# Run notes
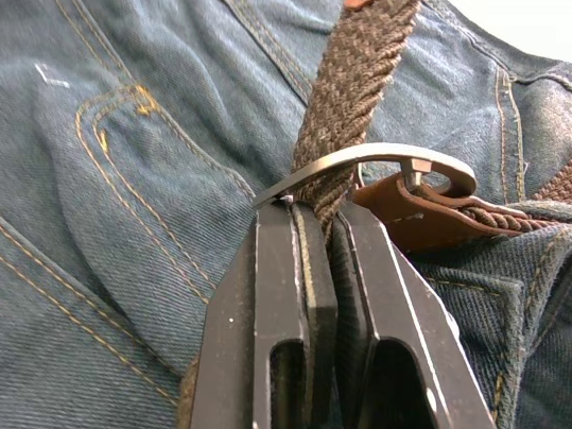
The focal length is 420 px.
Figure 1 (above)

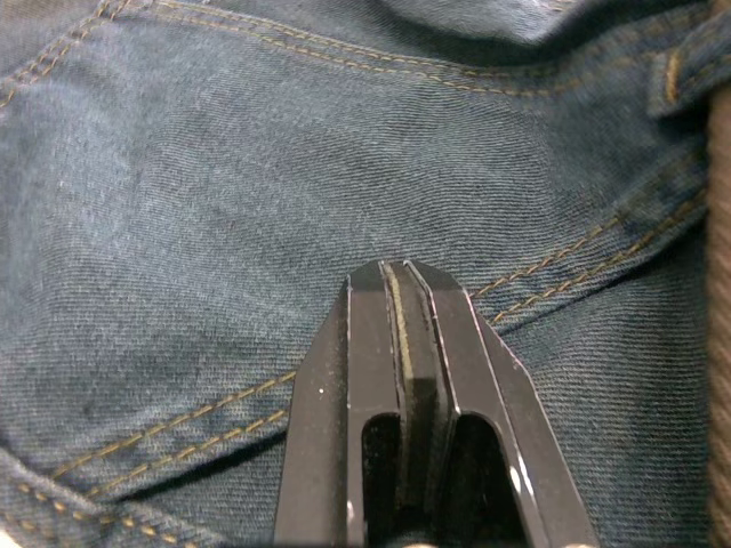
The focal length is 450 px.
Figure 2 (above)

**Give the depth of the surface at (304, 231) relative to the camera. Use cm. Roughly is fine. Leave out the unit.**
10

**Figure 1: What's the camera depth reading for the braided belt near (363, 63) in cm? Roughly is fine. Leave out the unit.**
8

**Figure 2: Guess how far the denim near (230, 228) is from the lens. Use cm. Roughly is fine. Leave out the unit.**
10

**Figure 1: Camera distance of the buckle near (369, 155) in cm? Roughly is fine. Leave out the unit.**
8

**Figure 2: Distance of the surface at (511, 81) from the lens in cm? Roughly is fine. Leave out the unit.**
12

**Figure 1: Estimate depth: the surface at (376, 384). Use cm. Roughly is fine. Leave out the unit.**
6

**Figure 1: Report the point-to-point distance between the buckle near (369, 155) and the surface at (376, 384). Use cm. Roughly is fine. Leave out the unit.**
4

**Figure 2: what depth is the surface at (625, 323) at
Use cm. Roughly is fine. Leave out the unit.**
9

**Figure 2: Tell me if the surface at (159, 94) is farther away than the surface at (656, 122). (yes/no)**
yes

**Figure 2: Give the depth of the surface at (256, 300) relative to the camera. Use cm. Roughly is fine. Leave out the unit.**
9

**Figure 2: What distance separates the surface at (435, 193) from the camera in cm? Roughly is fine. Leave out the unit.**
11

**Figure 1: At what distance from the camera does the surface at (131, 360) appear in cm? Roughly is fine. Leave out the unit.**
12

